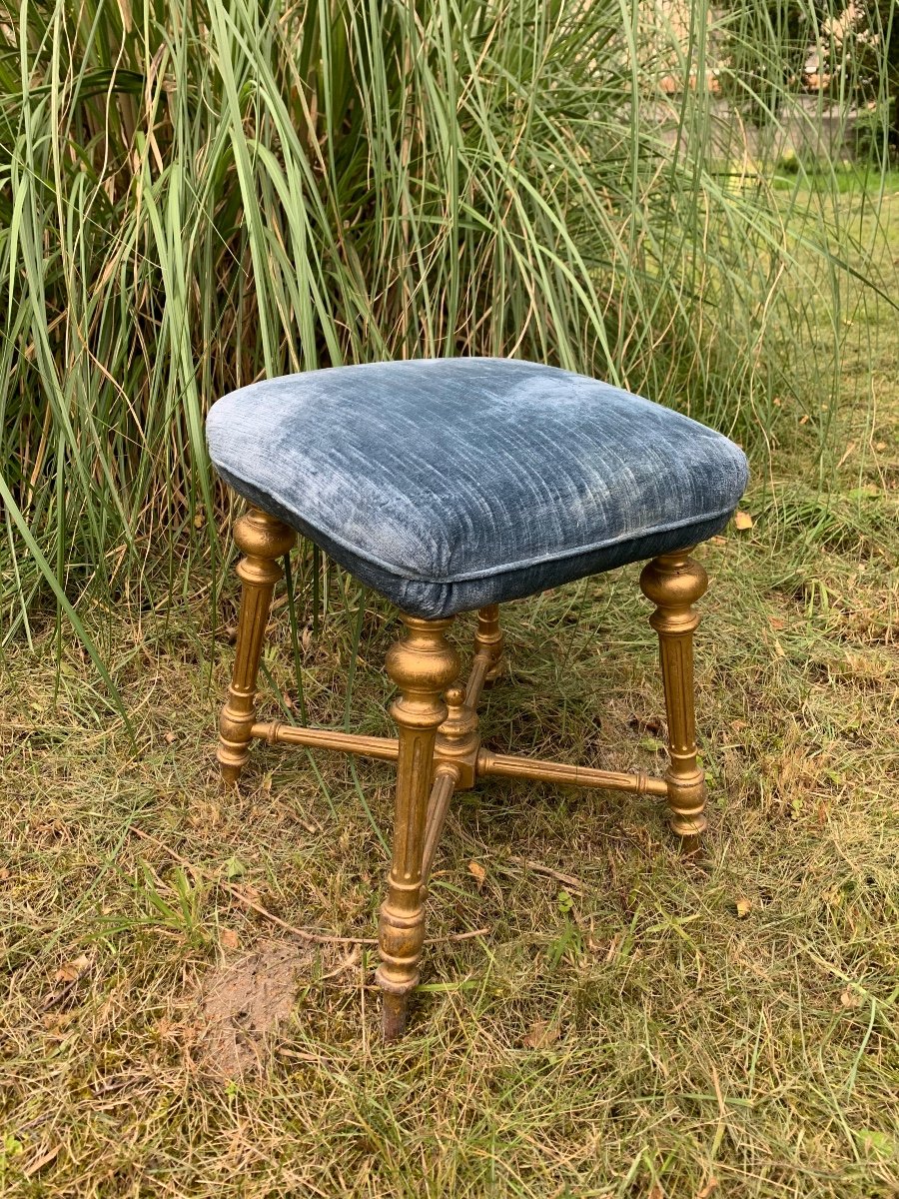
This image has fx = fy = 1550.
End to end, the blue velvet cushion at (x=474, y=474) spans about 43 centimetres.
Depth-wise, of the blue velvet cushion at (x=474, y=474) and the gilded wood frame at (x=455, y=731), the nearer is the blue velvet cushion.
Measured across, the gilded wood frame at (x=455, y=731) comes to 40 centimetres.
